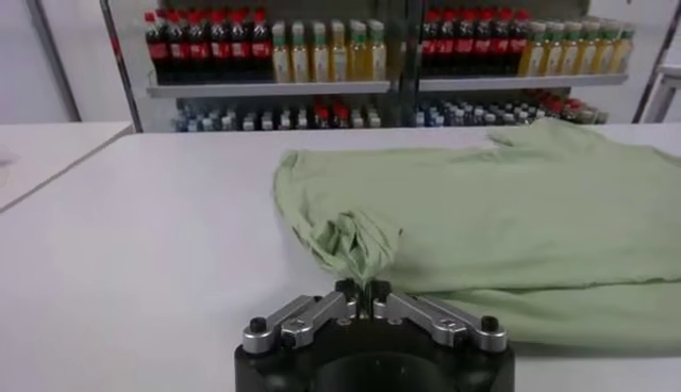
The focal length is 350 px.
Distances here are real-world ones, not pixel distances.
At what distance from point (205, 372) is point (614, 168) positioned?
53.4 centimetres

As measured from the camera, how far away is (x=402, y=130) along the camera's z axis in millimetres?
590

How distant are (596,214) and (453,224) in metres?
0.16

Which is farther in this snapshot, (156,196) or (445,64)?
(445,64)

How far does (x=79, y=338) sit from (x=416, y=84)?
121.9 cm

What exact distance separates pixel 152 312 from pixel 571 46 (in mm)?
1619

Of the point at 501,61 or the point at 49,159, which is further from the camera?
the point at 501,61

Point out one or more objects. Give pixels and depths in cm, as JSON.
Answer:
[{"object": "shirt", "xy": [511, 225], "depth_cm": 35.9}]

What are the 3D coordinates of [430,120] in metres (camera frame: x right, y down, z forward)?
(0.357, -0.324, 1.442)

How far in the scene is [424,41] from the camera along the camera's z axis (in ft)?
4.18

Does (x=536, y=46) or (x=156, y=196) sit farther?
(x=536, y=46)

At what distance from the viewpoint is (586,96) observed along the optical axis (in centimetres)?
167.1

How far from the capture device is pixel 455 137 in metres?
0.56

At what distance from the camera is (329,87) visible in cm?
127.7

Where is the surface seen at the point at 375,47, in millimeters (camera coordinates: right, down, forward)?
(114, -553, 1270)

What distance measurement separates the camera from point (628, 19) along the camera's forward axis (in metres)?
1.39

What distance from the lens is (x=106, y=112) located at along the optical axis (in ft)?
6.05

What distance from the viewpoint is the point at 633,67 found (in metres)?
1.39
